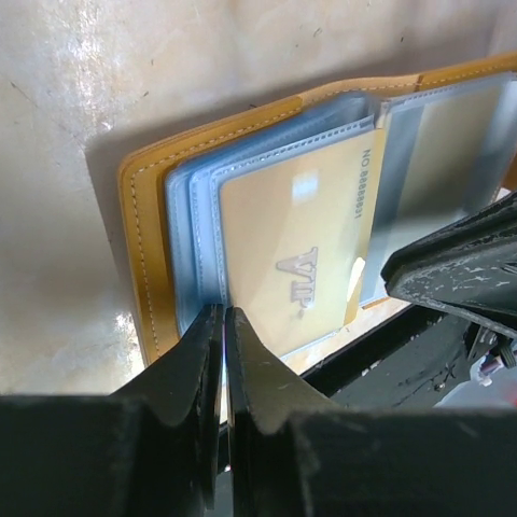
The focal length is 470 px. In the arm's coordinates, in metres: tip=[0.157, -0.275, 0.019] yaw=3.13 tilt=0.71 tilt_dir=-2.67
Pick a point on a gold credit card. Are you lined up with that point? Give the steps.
Gold credit card: at (298, 205)
Spot straight below the gripper: (203, 304)
Offset right in the picture ≈ 0.027 m
Offset up in the picture ≈ 0.034 m
Picture right, in the arm's axes = (cos(yaw), sin(yaw)) = (cos(3.13), sin(3.13)) = (-1.000, 0.012)
Picture up, in the arm's axes = (-sin(yaw), cos(yaw)) = (-0.012, -1.000)
Move = offset right · picture right + offset up · picture up = 0.027 · (-1.000, 0.012) + 0.034 · (-0.012, -1.000) = (-0.027, -0.034) m
New position = tip + move = (0.157, -0.275) + (-0.027, -0.034) = (0.130, -0.309) m
Distance to move = √((-0.027)² + (-0.034)²) = 0.043 m
Lined up (within 0.02 m)? 0.043 ≥ 0.02, so no
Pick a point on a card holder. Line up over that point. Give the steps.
Card holder: at (150, 164)
Spot straight below the gripper: (203, 304)
Offset right in the picture ≈ -0.019 m
Offset up in the picture ≈ 0.056 m
Picture right, in the arm's axes = (cos(yaw), sin(yaw)) = (cos(3.13), sin(3.13)) = (-1.000, 0.012)
Picture up, in the arm's axes = (-sin(yaw), cos(yaw)) = (-0.012, -1.000)
Move = offset right · picture right + offset up · picture up = -0.019 · (-1.000, 0.012) + 0.056 · (-0.012, -1.000) = (0.018, -0.056) m
New position = tip + move = (0.157, -0.275) + (0.018, -0.056) = (0.175, -0.331) m
Distance to move = √(0.018² + (-0.056)²) = 0.059 m
Lined up before the move (within 0.02 m)? 0.059 ≥ 0.02, so no
